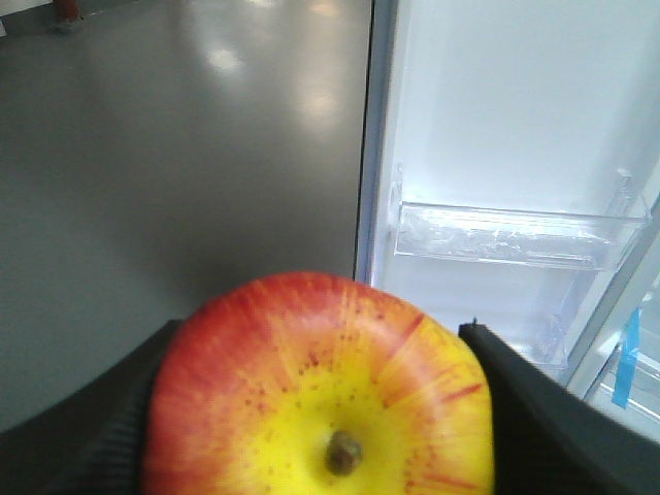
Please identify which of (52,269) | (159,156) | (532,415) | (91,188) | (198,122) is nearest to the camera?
(532,415)

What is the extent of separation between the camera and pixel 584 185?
2.073ft

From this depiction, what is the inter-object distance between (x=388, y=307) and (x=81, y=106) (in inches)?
100.92

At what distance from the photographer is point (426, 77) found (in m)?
0.55

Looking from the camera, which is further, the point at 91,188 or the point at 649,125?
the point at 91,188

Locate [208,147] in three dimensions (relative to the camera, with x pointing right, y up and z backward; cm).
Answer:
(-49.0, 34.0, -209.0)

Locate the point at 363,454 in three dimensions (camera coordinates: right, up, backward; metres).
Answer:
(0.006, -0.040, -0.090)

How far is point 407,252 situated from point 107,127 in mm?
1948

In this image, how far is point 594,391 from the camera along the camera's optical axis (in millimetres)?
1014

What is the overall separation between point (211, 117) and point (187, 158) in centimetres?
33.3

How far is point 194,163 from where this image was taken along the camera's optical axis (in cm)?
200.6

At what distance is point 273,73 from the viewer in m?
2.62

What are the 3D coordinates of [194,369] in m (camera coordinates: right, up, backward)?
(-0.024, -0.025, -0.091)

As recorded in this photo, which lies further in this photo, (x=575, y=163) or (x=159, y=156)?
(x=159, y=156)

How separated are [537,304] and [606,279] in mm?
108

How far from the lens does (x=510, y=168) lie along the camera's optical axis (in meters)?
0.62

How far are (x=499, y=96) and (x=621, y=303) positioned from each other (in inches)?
16.73

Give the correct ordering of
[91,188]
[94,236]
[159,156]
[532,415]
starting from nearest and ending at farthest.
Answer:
[532,415]
[94,236]
[91,188]
[159,156]

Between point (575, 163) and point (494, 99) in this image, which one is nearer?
point (494, 99)

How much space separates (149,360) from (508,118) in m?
0.56

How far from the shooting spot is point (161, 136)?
84.70 inches

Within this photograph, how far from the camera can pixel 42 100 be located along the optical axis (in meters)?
2.37

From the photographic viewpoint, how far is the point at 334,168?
6.554ft
